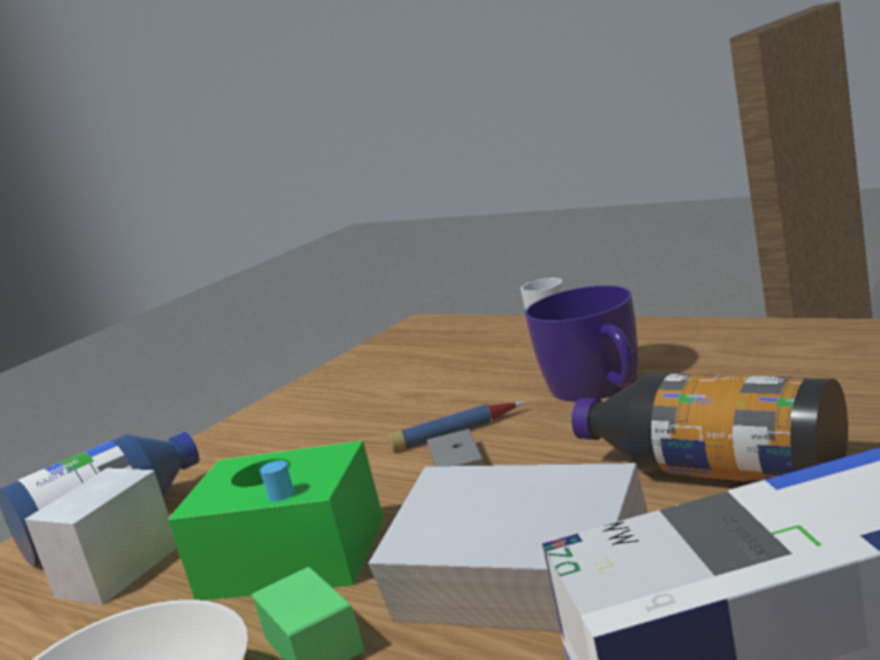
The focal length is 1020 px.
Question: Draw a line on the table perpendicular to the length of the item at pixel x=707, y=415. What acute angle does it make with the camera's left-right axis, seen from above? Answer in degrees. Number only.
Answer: 51

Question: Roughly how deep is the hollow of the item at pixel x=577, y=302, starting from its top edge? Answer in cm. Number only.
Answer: 7

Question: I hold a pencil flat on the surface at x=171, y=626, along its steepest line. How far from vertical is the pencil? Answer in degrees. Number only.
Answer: 31

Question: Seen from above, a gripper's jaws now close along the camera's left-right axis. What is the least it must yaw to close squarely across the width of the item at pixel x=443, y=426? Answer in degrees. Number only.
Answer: 79

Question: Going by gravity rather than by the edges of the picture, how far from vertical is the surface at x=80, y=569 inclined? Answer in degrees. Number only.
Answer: 0

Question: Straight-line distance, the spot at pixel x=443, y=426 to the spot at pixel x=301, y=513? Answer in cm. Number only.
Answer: 22

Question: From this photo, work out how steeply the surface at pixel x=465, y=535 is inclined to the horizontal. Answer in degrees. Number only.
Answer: 10

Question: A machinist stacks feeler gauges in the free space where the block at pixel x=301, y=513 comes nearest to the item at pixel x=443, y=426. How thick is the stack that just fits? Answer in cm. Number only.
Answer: 11

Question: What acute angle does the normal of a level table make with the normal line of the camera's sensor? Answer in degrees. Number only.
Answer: 74

